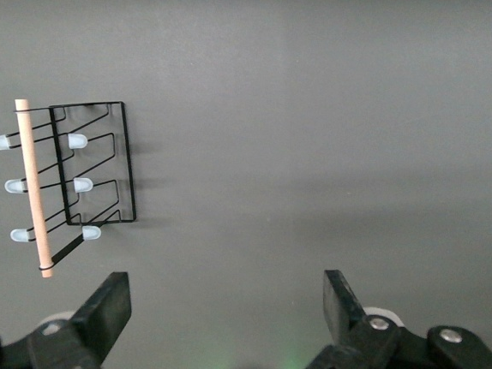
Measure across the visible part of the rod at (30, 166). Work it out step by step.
Real size ≈ 24.8 cm
Opposite edges: (20, 99), (48, 276)
Size in pixels = sqrt((48 - 20)^2 + (276 - 99)^2) = 179 px
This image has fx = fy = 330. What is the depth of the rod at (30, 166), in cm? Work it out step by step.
Distance from the camera = focal length * real size / size in pixels = 330 * 24.8 / 179 = 45.7 cm
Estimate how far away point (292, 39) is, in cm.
56.0
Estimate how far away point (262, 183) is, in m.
0.613
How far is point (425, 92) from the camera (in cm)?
57.4
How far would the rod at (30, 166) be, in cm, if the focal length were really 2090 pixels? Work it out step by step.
Distance from the camera = focal length * real size / size in pixels = 2090 * 24.8 / 179 = 289.6 cm
